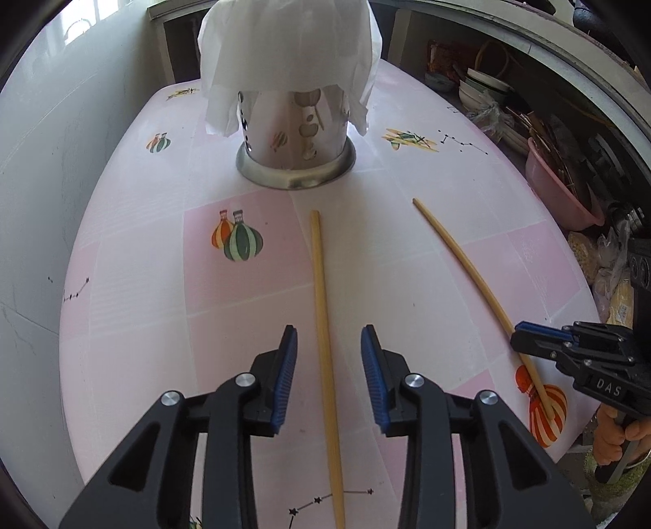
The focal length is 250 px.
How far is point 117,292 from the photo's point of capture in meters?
0.151

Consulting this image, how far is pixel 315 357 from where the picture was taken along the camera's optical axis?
14.7 cm

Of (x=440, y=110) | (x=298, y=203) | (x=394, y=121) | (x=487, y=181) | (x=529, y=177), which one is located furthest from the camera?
(x=529, y=177)

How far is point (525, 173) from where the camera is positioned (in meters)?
0.449

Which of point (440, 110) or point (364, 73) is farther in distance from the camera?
point (440, 110)

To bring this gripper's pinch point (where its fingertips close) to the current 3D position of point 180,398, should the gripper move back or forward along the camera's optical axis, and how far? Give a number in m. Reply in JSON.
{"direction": "back", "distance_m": 0.065}

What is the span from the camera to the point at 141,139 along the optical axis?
0.251 meters

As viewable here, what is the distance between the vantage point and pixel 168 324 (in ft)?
0.482

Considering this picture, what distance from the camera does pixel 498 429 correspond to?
0.049 meters

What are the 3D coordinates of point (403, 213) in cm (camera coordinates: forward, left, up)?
(20.2, -6.6, 5.2)

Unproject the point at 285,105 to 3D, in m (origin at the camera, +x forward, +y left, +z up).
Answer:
(0.148, 0.029, 0.120)

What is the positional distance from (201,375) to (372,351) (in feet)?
0.357

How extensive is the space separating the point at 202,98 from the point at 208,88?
0.274 metres

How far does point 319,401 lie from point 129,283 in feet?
0.559

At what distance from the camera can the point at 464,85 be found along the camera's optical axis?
53.5 cm

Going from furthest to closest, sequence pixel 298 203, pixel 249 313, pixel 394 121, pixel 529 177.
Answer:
pixel 529 177 > pixel 394 121 > pixel 298 203 > pixel 249 313

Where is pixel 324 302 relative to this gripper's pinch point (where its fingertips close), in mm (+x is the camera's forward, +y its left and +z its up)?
(31, 1, 16)

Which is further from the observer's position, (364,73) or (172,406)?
(364,73)

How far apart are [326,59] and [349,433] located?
0.223 m

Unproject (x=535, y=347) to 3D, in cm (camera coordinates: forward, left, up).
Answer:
(12.8, -15.2, -5.3)

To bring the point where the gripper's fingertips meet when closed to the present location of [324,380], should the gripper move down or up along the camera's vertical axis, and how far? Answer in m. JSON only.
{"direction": "down", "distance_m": 0.029}

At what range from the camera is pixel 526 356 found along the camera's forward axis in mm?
145

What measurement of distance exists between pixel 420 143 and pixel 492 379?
261mm

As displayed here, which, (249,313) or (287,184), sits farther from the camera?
(287,184)

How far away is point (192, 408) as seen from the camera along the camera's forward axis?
66 millimetres

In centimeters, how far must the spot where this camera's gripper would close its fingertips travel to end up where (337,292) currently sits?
4.3

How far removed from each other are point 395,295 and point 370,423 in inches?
3.42
